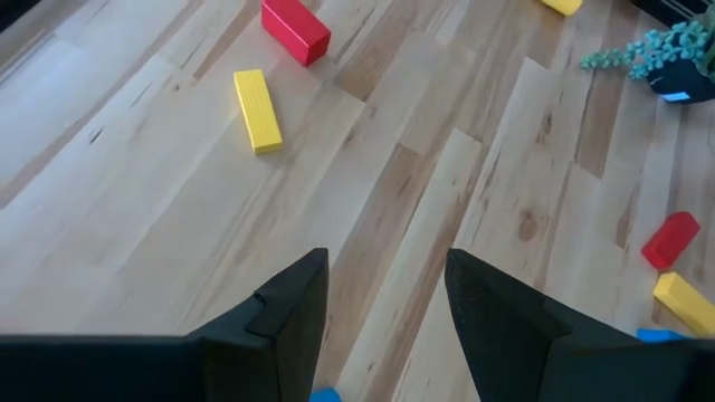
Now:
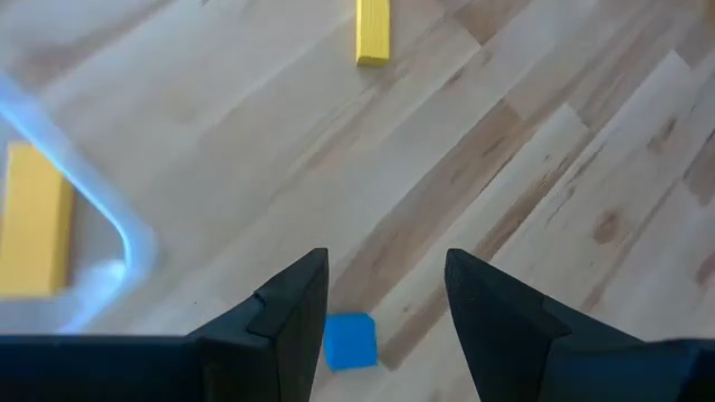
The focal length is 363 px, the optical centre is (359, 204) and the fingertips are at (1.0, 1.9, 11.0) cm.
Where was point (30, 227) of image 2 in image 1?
out of view
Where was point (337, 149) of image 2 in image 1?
[260, 236]
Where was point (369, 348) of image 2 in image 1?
out of view
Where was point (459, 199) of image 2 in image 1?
[389, 242]
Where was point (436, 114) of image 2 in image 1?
[342, 175]
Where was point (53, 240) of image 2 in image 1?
out of view
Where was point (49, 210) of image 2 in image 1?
out of view
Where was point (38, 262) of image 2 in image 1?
out of view
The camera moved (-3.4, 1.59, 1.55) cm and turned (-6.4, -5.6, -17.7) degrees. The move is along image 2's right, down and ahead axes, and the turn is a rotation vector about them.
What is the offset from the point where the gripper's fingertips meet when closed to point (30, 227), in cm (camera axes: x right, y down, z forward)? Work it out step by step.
In image 1: out of view, so can't triangulate
Depth ≈ 21.3 cm
Right of the camera ≈ -19.6 cm
Down from the camera ≈ 1.4 cm
From the fingertips = (right, down, depth) - fingertips = (-19.6, 1.4, 21.3) - (1.0, 1.9, 11.0) = (-20.6, -0.5, 10.3) cm
Between the fingers? no
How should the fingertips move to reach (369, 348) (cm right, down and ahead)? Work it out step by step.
In image 1: out of view, so can't triangulate
Depth ≈ 24.0 cm
Right of the camera = (x - centre x) × depth / focal length = (369 - 359) × 24.0 / 363 = 0.7 cm
Down from the camera = (y - centre y) × depth / focal length = (348 - 204) × 24.0 / 363 = 9.5 cm
From the fingertips = (right, down, depth) - fingertips = (0.7, 9.5, 24.0) - (1.0, 1.9, 11.0) = (-0.3, 7.6, 13.0) cm
Between the fingers? no
